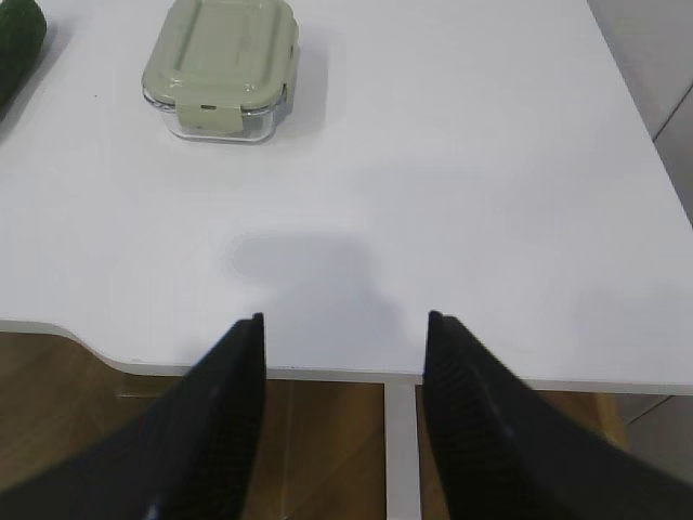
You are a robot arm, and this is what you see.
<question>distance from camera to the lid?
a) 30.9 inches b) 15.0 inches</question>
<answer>b</answer>
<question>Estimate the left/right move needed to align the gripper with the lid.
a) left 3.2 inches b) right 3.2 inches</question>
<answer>a</answer>
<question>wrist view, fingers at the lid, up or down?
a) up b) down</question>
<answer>a</answer>
